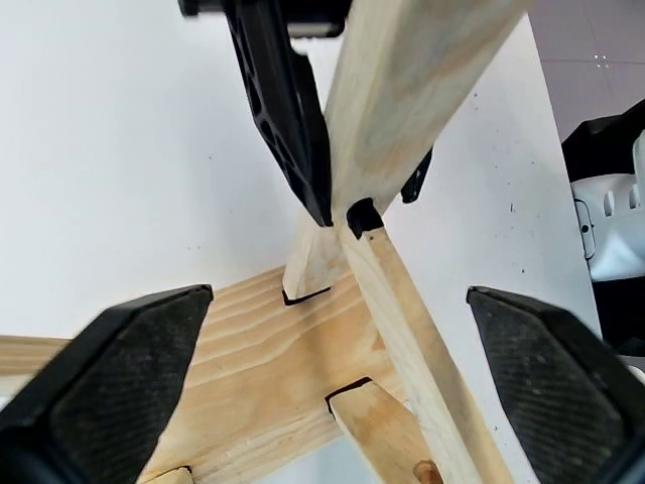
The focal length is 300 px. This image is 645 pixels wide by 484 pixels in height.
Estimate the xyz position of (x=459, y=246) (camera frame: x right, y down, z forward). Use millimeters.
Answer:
(118, -19, 288)

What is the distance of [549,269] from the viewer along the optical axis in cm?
29.5

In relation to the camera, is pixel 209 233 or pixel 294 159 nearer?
pixel 294 159

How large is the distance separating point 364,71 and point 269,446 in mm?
242

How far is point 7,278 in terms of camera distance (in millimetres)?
243

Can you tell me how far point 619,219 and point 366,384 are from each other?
276mm

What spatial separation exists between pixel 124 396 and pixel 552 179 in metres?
0.38

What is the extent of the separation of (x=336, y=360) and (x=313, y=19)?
20.8 centimetres

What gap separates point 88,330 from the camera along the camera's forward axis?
6.0cm

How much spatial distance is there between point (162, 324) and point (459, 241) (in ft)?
0.89

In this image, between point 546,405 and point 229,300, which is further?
point 229,300

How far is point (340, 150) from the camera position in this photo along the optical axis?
10.4 centimetres

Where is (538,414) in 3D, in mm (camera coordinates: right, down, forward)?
(45, 33, 67)

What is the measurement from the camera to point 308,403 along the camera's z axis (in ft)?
0.76

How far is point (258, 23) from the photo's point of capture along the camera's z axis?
0.10m

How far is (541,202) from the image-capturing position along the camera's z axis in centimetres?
30.5

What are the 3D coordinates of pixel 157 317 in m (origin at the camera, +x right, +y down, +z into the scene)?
(-0.041, 0.012, 0.071)

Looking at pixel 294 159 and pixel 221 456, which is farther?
pixel 221 456

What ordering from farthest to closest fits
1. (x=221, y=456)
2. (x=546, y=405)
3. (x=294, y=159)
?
(x=221, y=456), (x=294, y=159), (x=546, y=405)

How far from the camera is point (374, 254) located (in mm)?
120

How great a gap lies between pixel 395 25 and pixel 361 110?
0.02 metres

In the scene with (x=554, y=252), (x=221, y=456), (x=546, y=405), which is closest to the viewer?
(x=546, y=405)

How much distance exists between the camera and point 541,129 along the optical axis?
12.56 inches
